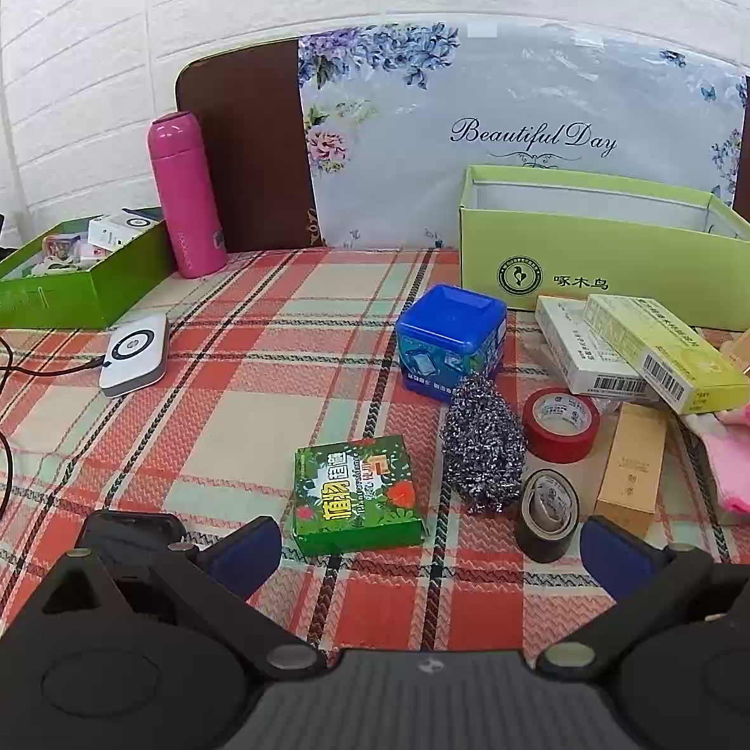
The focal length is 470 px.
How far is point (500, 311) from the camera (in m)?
0.287
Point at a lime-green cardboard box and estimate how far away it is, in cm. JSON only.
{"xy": [575, 235], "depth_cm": 33.0}
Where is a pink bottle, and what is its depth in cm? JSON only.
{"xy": [174, 140], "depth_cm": 38.5}
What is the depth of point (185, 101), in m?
0.419
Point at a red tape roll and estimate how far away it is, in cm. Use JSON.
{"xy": [547, 406], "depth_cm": 27.8}
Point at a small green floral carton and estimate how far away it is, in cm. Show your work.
Pixel: (353, 489)
Edges: (295, 502), (413, 488)
Size in pixels = √((413 − 295)² + (502 − 488)²) = 119 px
Physical size ≈ 6.0 cm
Depth = focal length × physical size / size in pixels = 470 × 6.0 / 119 = 23.7 cm
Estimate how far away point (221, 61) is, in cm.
38.8
